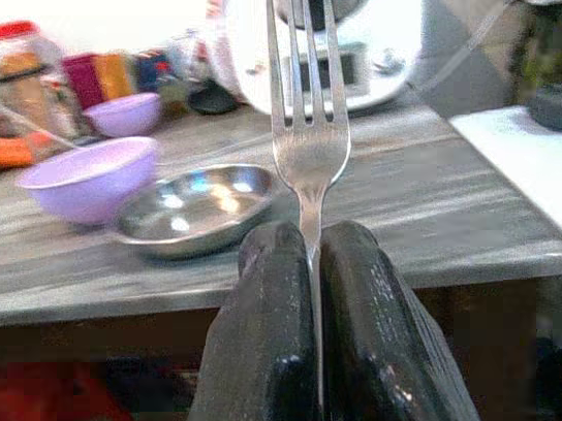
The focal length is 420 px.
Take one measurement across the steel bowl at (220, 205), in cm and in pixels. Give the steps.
Actual size ~ 13.9 cm
Opposite edges: (115, 236), (278, 189)
Size in pixels = sqrt((278 - 115)**2 + (236 - 189)**2) = 170 px
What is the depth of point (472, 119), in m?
0.525
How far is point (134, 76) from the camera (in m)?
0.860
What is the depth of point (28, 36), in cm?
85.1
